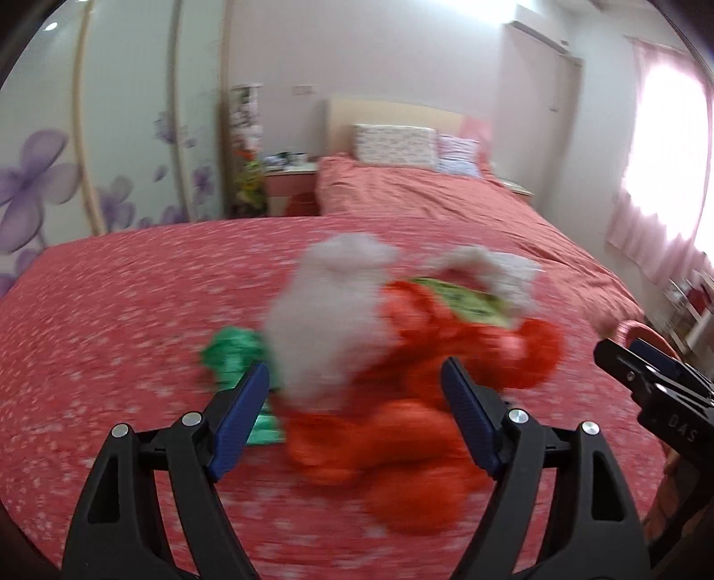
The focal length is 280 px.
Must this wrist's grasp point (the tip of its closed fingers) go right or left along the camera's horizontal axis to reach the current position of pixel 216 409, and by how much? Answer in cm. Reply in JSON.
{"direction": "left", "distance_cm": 4.5}

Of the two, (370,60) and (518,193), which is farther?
(518,193)

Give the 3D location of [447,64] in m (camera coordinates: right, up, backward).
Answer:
(0.809, 1.991, -1.698)

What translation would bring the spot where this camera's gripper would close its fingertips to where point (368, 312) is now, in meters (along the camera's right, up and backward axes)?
(0.010, 0.020, -0.069)

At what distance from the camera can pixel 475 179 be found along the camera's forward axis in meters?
1.965

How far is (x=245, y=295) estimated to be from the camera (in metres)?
0.308

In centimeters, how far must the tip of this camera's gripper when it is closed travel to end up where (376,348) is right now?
6.2

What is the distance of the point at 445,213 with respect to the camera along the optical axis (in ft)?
4.267

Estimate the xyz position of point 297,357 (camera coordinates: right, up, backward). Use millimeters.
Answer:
(-42, -48, -194)

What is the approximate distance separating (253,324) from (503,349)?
9.20 inches

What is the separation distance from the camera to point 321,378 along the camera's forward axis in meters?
0.184

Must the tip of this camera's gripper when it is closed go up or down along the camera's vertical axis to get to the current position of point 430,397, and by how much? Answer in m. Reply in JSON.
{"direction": "down", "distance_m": 0.041}

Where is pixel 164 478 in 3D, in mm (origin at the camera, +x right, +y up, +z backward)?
(-141, -139, -130)

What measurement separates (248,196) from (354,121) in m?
1.073

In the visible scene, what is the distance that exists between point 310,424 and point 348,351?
5.9 centimetres

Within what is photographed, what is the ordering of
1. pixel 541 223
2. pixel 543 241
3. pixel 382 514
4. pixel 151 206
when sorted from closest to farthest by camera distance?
pixel 382 514 < pixel 151 206 < pixel 543 241 < pixel 541 223

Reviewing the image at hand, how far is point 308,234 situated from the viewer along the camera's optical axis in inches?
17.40

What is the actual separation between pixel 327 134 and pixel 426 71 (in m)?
1.067

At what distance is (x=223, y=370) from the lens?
0.637 feet

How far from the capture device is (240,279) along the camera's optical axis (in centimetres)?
33.2

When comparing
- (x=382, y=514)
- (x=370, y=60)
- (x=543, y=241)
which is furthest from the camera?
(x=370, y=60)

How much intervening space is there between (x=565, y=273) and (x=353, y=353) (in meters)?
1.149

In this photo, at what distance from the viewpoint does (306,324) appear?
0.212m

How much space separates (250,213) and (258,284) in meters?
2.132

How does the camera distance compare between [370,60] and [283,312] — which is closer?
[283,312]

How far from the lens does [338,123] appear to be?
1915mm

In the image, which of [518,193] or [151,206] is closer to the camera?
[151,206]
